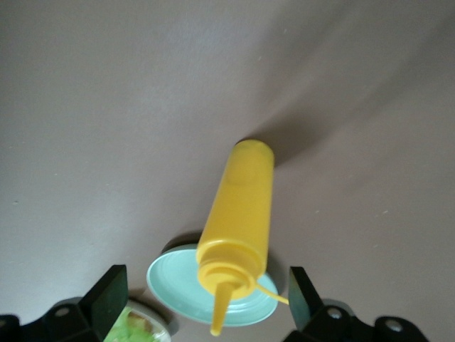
how much do we translate the arm in the plane at right angles to the fingers to target the yellow bottle
[centimetres] Reply in plain English. Answer: 1.3 cm to the right and 1.3 cm up.
please estimate depth for the yellow bottle
[centimetres] Reply in plain English. Answer: About 17.0 cm.
